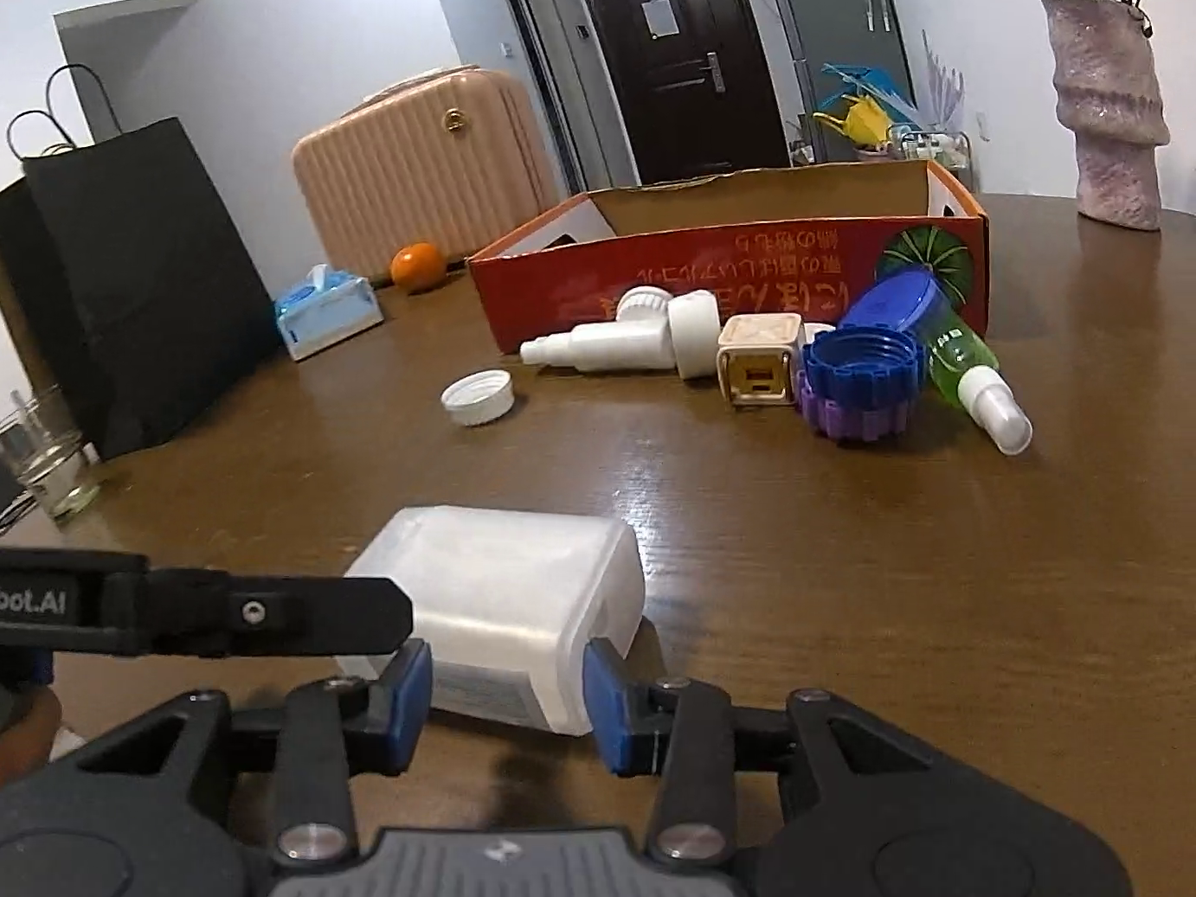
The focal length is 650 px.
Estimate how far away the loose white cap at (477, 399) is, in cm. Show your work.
Real size ≈ 4.0 cm
Opposite edges: (446, 411), (513, 386)
Size in pixels = sqrt((513 - 446)^2 + (411 - 386)^2) = 72 px
Depth = focal length * real size / size in pixels = 650 * 4.0 / 72 = 36.1 cm
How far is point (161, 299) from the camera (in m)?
0.563
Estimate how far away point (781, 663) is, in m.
0.171
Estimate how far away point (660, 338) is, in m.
0.336
